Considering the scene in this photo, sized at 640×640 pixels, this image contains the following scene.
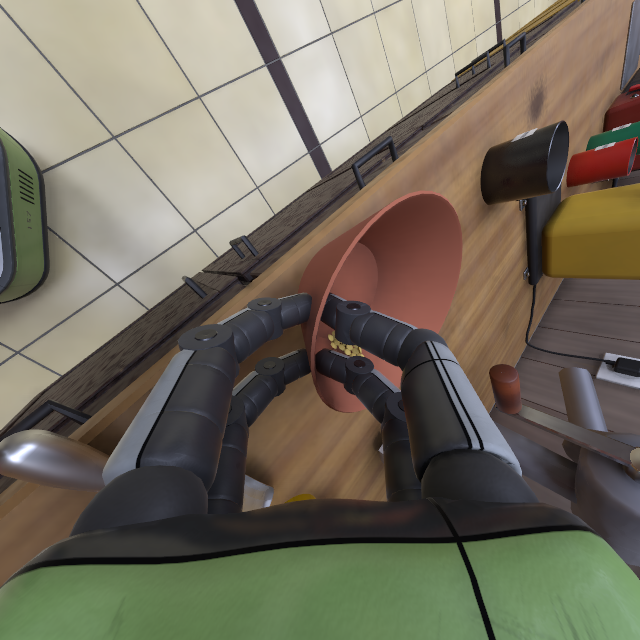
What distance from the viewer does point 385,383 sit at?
112mm

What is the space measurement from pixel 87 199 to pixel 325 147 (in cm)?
99.0

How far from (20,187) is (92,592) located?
0.905 metres

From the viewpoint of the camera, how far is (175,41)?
755 millimetres

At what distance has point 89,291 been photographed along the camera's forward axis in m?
0.754

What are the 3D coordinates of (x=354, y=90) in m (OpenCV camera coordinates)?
(0.177, -1.174, 1.150)

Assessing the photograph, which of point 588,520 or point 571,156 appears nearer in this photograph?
point 588,520

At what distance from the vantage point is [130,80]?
71.6 centimetres

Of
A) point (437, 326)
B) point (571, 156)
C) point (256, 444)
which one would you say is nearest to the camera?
point (437, 326)

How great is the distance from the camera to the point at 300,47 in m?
0.973

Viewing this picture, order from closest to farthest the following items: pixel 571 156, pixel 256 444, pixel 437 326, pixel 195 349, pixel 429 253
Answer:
1. pixel 195 349
2. pixel 429 253
3. pixel 437 326
4. pixel 256 444
5. pixel 571 156

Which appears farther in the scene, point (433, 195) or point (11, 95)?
point (11, 95)

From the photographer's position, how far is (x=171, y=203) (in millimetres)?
832

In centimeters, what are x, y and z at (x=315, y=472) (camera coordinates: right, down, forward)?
(-0.6, 19.3, 28.4)

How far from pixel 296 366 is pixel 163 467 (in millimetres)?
89

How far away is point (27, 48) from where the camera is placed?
0.602 metres

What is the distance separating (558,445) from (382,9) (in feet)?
6.557

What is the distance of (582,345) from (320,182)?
3.306 feet

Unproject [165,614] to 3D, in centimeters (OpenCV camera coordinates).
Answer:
(-1.5, 2.9, 2.2)

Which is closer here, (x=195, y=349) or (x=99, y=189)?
(x=195, y=349)

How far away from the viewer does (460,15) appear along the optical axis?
146.5 cm

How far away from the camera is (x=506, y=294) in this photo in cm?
52.7

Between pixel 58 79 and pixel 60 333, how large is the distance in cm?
74.2
